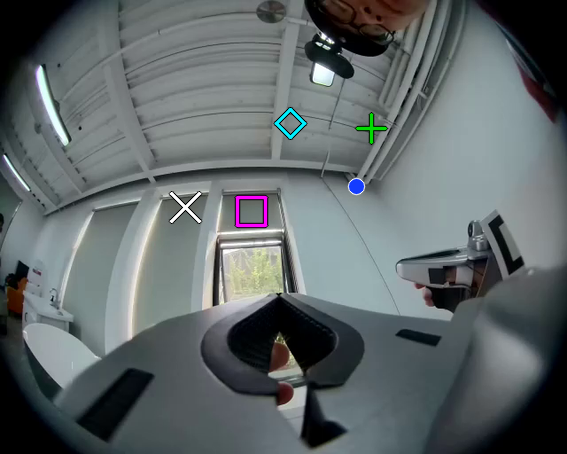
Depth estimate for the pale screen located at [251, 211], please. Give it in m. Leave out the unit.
1.53
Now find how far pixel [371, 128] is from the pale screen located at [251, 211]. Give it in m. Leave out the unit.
1.96
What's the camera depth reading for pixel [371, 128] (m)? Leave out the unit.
1.37
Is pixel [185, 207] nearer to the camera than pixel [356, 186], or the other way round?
pixel [185, 207]
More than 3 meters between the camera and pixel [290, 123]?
no
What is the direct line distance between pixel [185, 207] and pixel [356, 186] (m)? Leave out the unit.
2.35
